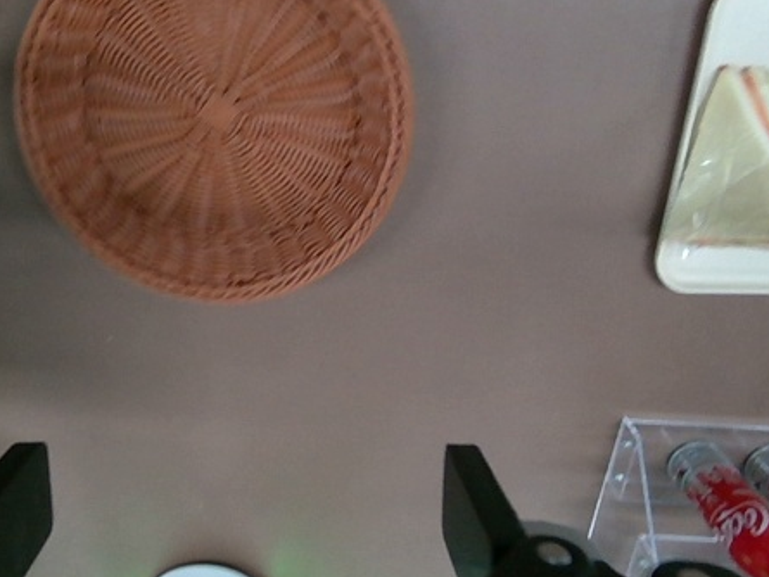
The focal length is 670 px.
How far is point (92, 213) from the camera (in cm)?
54.1
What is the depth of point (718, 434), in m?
0.654
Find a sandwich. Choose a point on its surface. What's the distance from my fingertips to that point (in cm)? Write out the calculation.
Where the fingertips would meet: pixel (252, 455), depth ≈ 16.3 cm
Sandwich: pixel (749, 192), depth ≈ 52.2 cm
Ahead = object depth − fingertip depth = 52.2 − 16.3 = 35.9 cm
Right of the fingertips ≈ 36.3 cm
Down from the fingertips ≈ -9.0 cm
Straight-line distance = √(ahead² + right² + down²) = √(35.9² + 36.3² + (-9.0)²) = 51.8 cm
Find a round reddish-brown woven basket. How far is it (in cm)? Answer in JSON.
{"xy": [215, 88], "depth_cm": 52.8}
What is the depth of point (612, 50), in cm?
52.4
